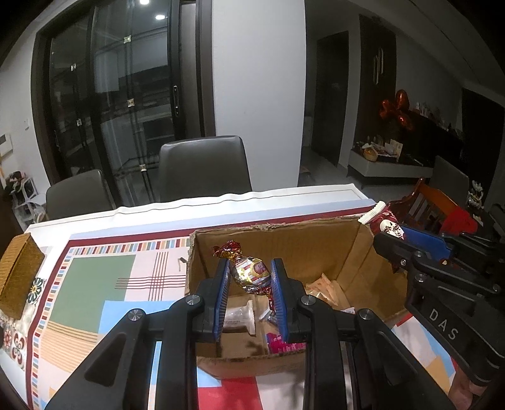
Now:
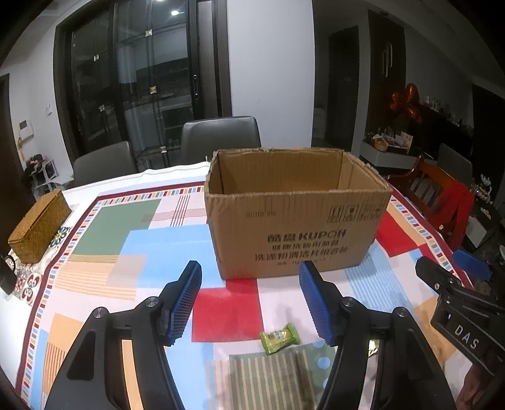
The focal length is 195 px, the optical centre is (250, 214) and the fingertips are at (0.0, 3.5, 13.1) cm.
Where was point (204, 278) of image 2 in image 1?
[199, 375]
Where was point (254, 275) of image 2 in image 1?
[252, 374]
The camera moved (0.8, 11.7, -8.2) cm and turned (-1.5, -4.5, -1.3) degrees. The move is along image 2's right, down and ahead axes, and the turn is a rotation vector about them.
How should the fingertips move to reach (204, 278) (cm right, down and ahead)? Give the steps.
Same point in image 1: (199, 375)
Lens distortion: too large to triangulate
Depth by eye ≈ 28.7 cm
Right of the camera ≈ -7.1 cm
Down from the camera ≈ 9.9 cm
From the fingertips = (right, down, depth) - fingertips = (-7.1, 9.9, 28.7) - (0.0, 3.5, 13.1) = (-7.1, 6.4, 15.6) cm
Between the fingers? no
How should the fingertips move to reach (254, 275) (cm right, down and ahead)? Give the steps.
Same point in image 1: (252, 374)
Lens distortion: too large to triangulate
Depth by eye ≈ 27.4 cm
Right of the camera ≈ 0.6 cm
Down from the camera ≈ 8.8 cm
From the fingertips = (right, down, depth) - fingertips = (0.6, 8.8, 27.4) - (0.0, 3.5, 13.1) = (0.6, 5.3, 14.3) cm
Between the fingers? no
